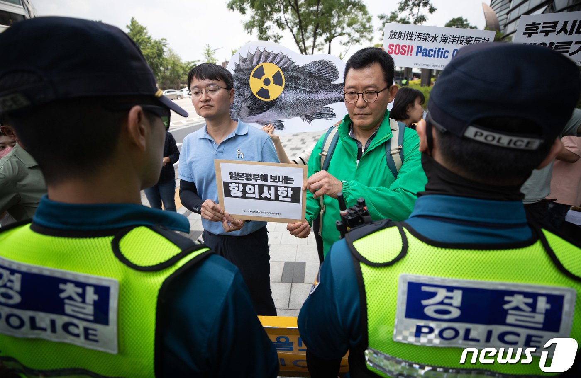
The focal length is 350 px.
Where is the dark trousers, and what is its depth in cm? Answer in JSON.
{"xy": [248, 264], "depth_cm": 139.9}
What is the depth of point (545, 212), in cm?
183.2
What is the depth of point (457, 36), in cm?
265.6
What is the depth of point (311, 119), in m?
1.476
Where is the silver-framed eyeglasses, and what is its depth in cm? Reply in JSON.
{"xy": [364, 95], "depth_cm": 115.1}
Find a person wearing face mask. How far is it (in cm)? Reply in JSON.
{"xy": [408, 106], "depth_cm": 193.5}
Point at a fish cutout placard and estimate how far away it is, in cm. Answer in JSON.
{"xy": [287, 88], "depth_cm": 147.6}
